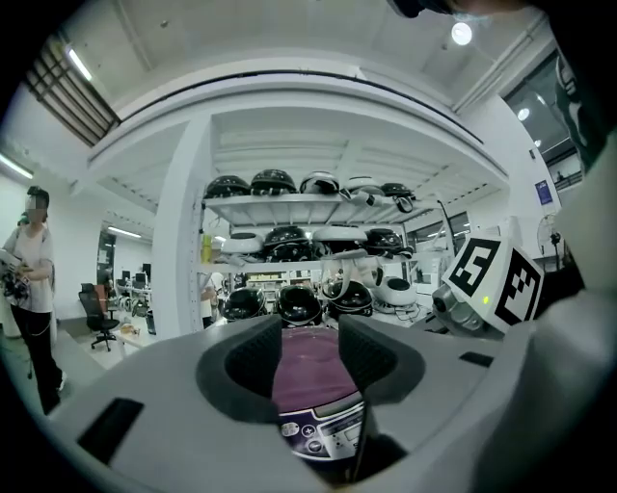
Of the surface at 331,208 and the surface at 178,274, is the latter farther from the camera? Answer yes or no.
no
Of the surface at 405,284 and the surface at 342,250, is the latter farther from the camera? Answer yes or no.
no
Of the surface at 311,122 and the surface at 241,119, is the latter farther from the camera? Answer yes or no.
no
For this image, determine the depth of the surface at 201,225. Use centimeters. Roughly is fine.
The camera sees the surface at 201,225 at a depth of 82 cm.
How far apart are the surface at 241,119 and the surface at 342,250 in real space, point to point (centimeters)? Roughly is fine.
The estimated distance from the surface at 342,250 to the surface at 241,119 is 136 cm.
